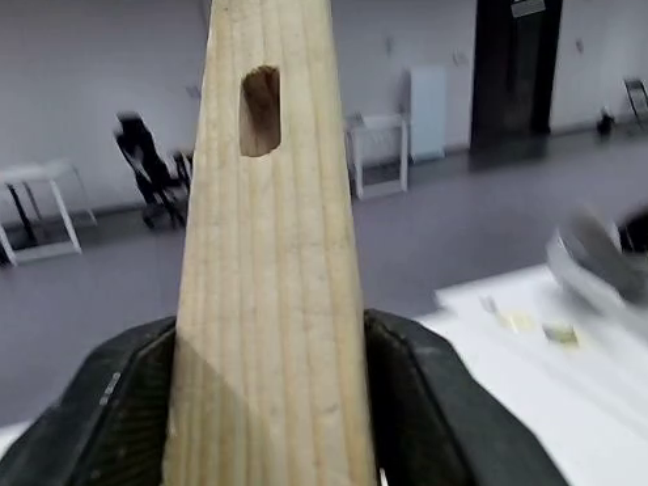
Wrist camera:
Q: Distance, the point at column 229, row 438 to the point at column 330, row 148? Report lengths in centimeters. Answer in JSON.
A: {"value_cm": 6.8}
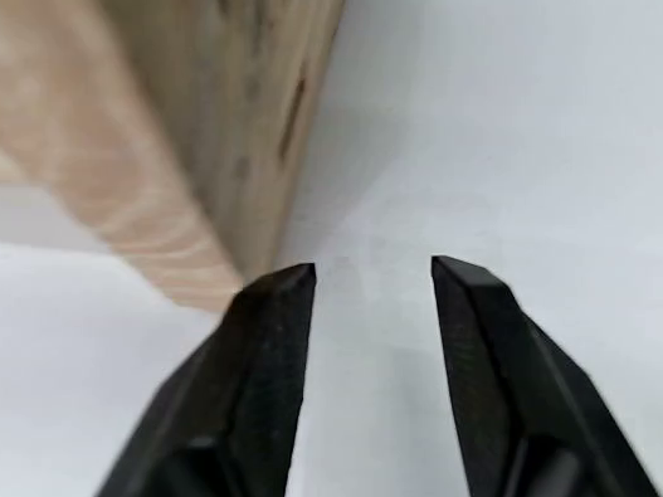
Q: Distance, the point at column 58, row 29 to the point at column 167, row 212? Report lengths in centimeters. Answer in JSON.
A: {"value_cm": 3.3}
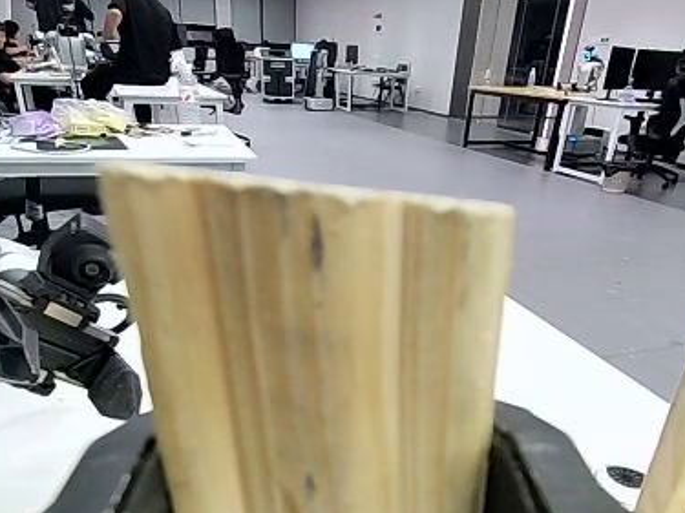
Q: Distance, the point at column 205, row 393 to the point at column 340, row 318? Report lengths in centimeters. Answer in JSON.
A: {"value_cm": 1.9}
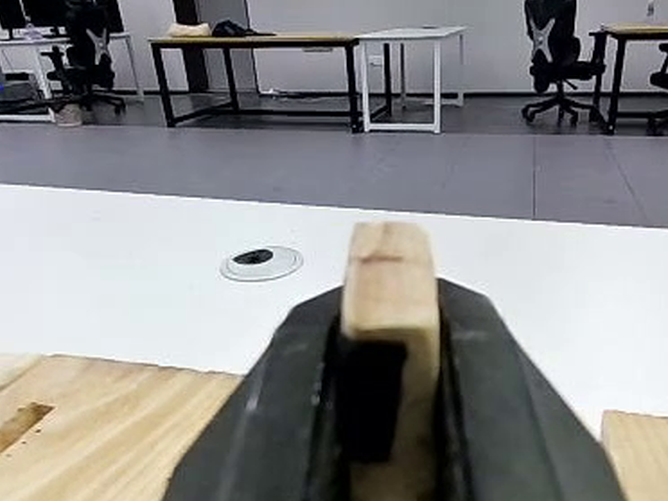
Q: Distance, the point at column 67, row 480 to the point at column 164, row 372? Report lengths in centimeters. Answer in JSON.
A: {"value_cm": 4.1}
